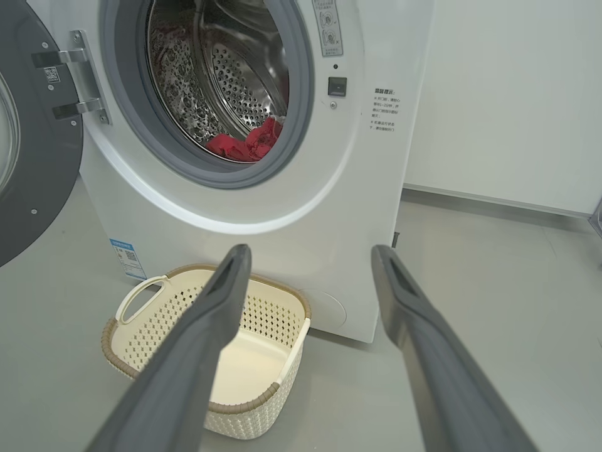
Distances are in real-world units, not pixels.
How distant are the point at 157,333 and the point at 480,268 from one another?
79.0 centimetres

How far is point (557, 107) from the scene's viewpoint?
0.806 m

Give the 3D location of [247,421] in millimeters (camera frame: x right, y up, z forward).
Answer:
(-75, -271, 402)

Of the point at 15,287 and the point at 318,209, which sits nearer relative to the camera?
the point at 318,209

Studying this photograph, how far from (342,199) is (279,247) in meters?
0.142

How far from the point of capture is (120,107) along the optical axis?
0.493 meters

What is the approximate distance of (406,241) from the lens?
0.921m

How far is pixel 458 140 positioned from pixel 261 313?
768 millimetres

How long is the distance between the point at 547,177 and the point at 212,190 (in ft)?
3.092

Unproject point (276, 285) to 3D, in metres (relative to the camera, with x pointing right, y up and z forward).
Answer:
(-0.045, -0.107, 0.540)

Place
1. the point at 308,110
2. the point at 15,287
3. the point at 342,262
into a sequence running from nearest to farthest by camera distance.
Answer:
the point at 308,110 < the point at 342,262 < the point at 15,287

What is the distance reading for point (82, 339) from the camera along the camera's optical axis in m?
0.600

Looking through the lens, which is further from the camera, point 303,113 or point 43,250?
point 43,250

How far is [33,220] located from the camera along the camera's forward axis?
1.466 feet

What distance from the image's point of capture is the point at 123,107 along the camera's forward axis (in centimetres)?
49.4

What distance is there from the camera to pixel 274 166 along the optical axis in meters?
0.453

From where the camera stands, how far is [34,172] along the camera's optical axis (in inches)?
17.01

